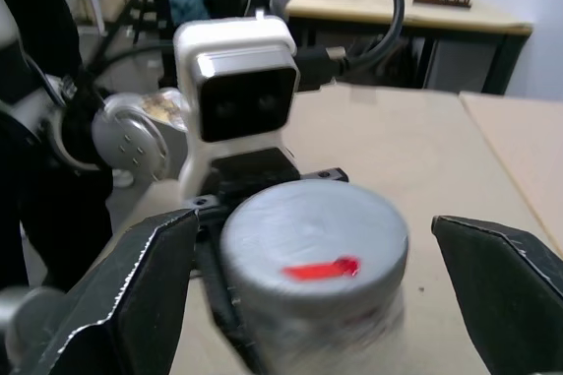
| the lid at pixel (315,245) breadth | 4.9 cm. |
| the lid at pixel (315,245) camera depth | 10.2 cm. |
